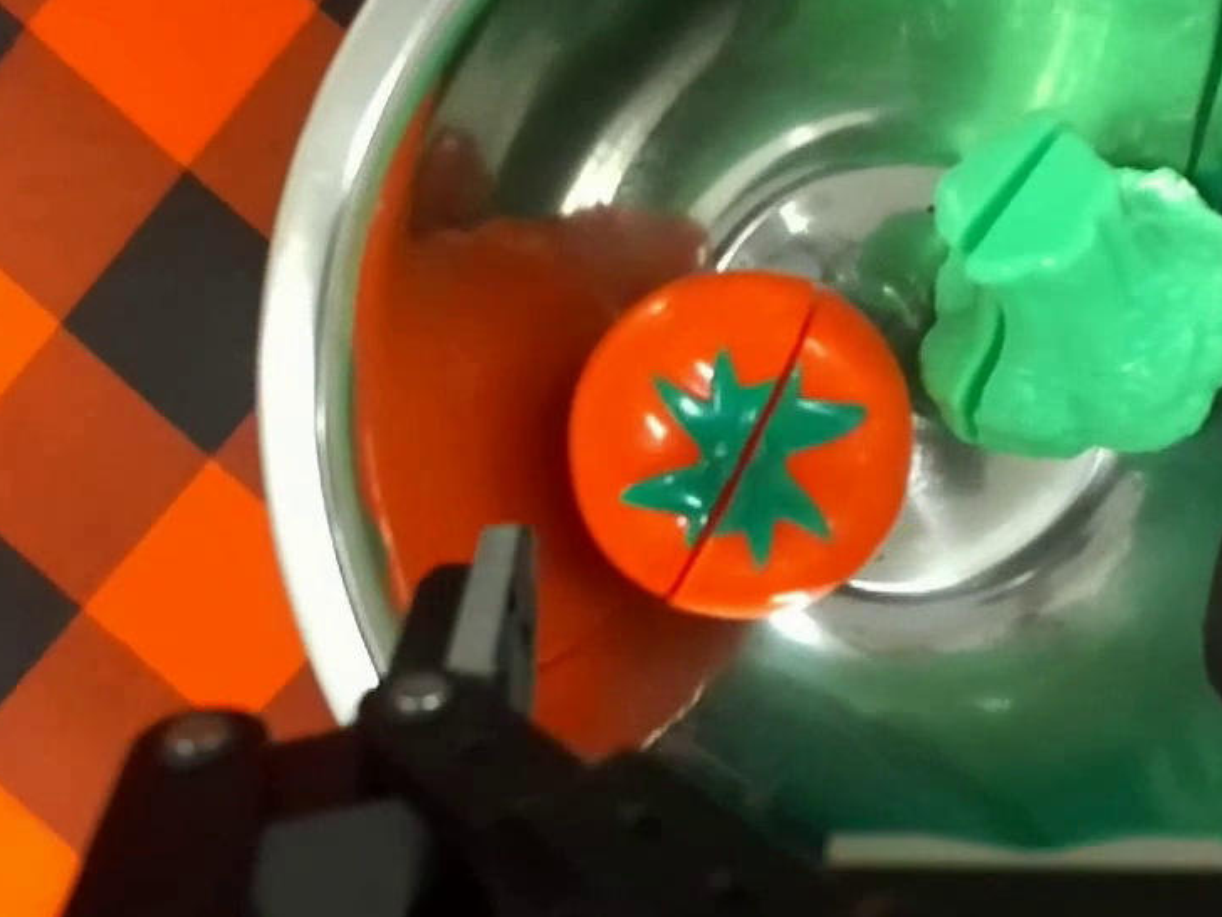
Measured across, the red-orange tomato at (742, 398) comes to 2 inches.
